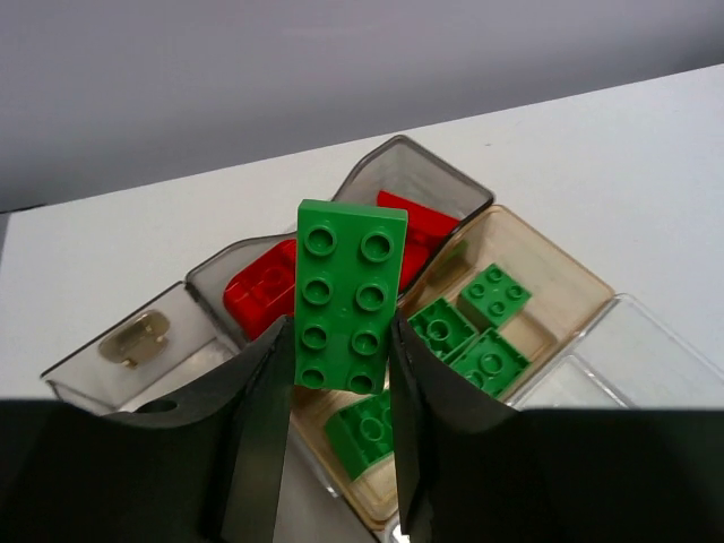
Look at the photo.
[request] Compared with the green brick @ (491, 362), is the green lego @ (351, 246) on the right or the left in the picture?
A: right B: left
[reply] B
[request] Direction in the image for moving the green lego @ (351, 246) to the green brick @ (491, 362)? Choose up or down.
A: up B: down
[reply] B
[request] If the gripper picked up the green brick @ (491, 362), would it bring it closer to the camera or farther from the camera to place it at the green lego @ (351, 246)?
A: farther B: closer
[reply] B
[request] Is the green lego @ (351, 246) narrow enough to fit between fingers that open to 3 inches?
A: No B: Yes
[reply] B
